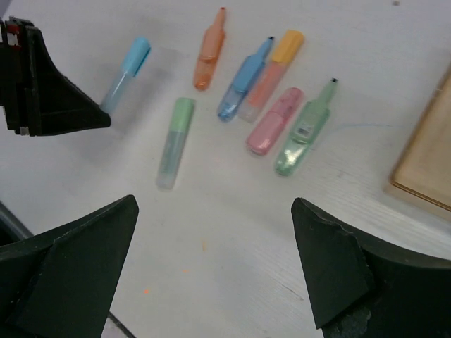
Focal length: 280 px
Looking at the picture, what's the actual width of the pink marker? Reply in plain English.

My estimate is 1.0 inches.

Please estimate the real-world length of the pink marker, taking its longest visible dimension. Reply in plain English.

Approximately 3.4 inches.

